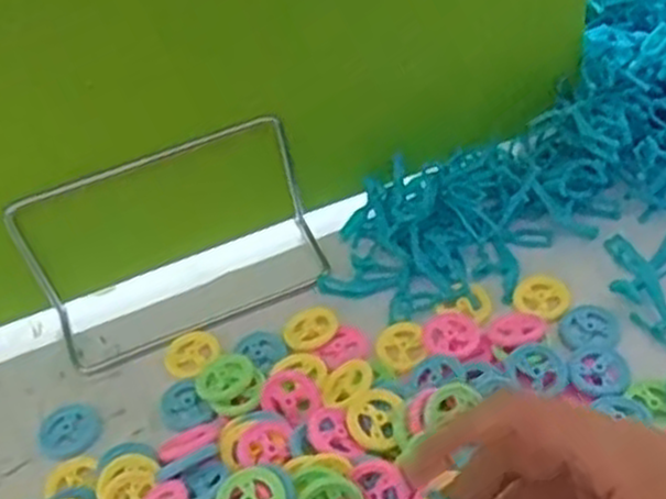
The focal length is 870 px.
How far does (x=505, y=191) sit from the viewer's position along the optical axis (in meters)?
0.506

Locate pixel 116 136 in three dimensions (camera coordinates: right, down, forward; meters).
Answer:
(-0.136, -0.071, 0.553)

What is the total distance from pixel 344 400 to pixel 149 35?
271 mm

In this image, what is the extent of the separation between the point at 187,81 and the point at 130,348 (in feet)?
0.577

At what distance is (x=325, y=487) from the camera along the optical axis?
0.364 metres

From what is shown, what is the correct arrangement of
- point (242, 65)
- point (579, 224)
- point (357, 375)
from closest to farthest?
point (357, 375), point (579, 224), point (242, 65)

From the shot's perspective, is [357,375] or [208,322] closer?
[357,375]

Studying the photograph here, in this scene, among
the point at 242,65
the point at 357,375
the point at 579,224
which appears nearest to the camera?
the point at 357,375

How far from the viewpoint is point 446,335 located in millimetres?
441

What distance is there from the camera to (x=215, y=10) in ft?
1.764

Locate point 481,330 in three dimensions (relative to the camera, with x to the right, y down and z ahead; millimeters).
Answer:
(76, 41, 440)

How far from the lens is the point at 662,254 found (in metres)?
0.469

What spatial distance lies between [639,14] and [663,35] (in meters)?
0.044

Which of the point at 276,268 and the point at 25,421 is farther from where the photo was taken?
the point at 276,268

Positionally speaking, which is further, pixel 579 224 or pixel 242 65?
pixel 242 65

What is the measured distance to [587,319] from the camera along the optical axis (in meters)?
0.445

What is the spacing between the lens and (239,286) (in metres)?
0.505

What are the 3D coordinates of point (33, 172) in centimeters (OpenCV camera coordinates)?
(-18.4, -4.8, 54.3)

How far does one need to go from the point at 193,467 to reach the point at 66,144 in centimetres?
24.4

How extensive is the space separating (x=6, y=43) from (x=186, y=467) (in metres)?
0.287

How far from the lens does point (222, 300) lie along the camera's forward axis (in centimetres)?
50.0

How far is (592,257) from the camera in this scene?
47.2 centimetres
